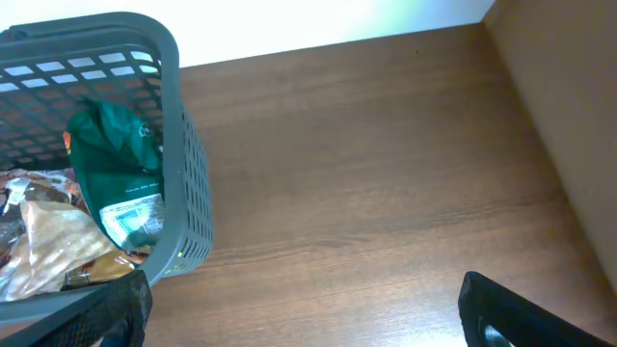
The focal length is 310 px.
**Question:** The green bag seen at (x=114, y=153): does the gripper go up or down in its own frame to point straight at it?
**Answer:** down

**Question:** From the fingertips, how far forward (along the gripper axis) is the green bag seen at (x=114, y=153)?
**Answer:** 238 millimeters

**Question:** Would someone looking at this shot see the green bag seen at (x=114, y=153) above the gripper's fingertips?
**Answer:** yes

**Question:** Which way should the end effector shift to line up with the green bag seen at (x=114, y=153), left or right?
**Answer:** left

